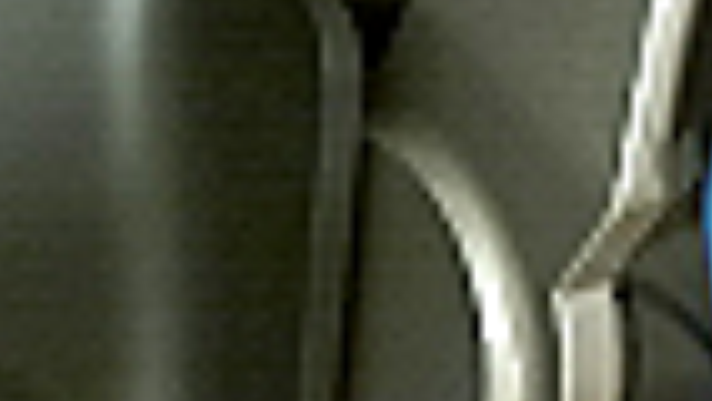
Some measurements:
point (x=466, y=265) ↔ point (x=366, y=315) distance (centimeters):
4
camera range to point (x=466, y=265) (centimeters):
19
point (x=225, y=315) range from camera (centimeters):
22
depth at point (x=185, y=235) (centimeters):
22
